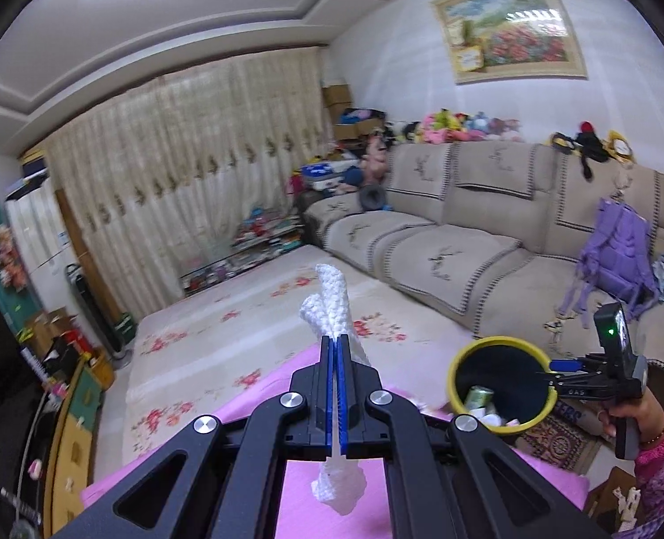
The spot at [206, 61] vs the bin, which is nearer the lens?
the bin
